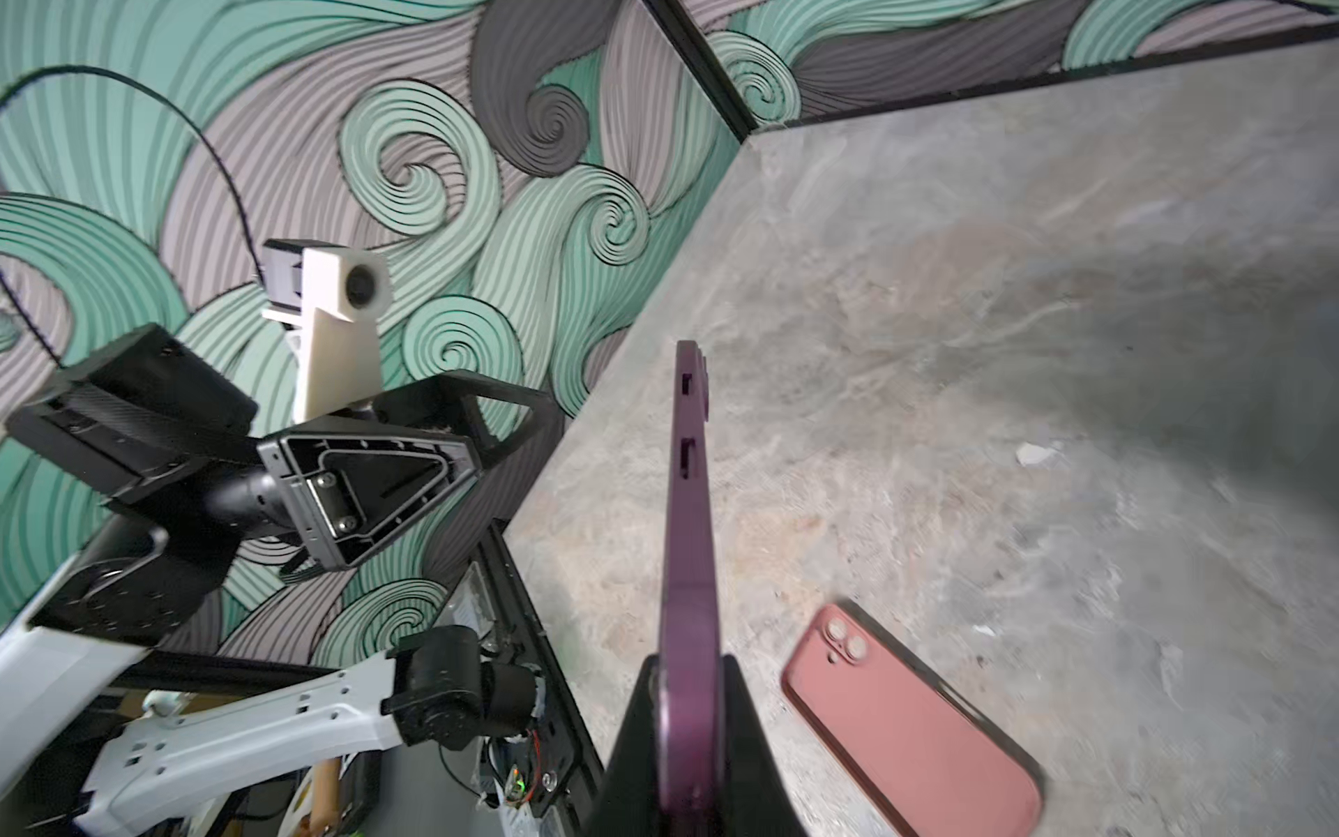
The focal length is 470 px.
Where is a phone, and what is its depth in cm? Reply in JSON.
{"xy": [941, 780], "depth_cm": 27.3}
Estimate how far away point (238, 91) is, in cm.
47.7
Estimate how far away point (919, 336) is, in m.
0.41
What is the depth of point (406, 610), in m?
0.74
